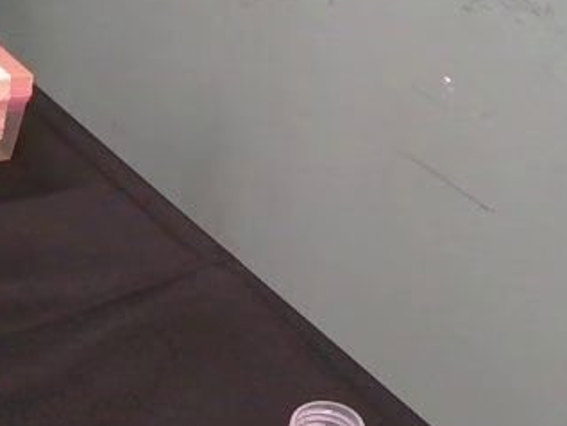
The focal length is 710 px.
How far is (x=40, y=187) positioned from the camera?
0.39m

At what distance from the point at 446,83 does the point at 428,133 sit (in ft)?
0.17

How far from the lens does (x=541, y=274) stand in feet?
2.17

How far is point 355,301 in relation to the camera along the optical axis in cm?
79.2

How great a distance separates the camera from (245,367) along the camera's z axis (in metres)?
0.34

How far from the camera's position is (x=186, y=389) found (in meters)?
0.32

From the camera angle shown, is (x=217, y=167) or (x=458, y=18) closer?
(x=458, y=18)

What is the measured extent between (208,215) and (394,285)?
264mm

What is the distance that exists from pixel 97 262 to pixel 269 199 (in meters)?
0.47

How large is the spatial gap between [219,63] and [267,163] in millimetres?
129

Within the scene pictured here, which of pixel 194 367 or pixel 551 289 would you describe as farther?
pixel 551 289

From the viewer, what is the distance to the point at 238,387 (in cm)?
33.3

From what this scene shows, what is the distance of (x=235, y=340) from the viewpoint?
14.06 inches

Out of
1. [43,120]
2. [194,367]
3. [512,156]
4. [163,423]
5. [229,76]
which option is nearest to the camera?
[163,423]

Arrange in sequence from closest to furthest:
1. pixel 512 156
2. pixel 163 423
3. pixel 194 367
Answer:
pixel 163 423 < pixel 194 367 < pixel 512 156

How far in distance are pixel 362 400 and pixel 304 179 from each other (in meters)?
0.46

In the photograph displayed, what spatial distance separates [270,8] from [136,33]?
0.668ft

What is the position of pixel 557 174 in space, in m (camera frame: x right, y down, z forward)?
(0.248, -0.034, 0.634)

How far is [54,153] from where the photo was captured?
42.4cm

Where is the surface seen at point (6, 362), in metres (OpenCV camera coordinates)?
(-0.117, 0.063, 0.295)

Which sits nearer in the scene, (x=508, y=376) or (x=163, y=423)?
(x=163, y=423)

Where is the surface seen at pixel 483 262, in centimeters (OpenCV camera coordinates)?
(19.8, 4.9, 69.2)

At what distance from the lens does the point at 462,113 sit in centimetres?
67.3
